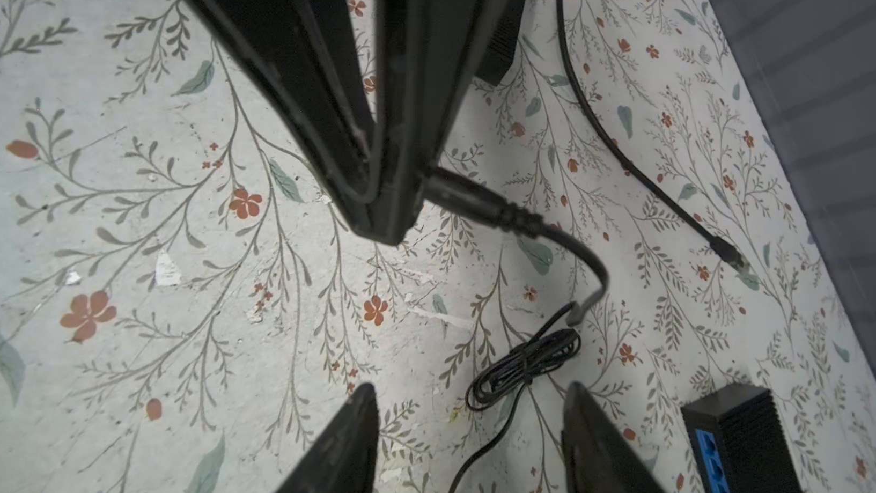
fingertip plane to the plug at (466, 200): 1 centimeter
